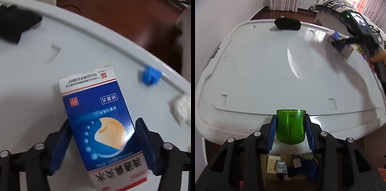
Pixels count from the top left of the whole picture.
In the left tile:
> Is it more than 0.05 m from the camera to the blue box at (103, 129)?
Yes.
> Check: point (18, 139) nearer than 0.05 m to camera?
No.
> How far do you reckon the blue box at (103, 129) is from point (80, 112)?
0.02 m.
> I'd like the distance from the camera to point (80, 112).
0.10 m.
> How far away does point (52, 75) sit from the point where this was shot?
0.14 m.
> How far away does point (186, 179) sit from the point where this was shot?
0.12 m.
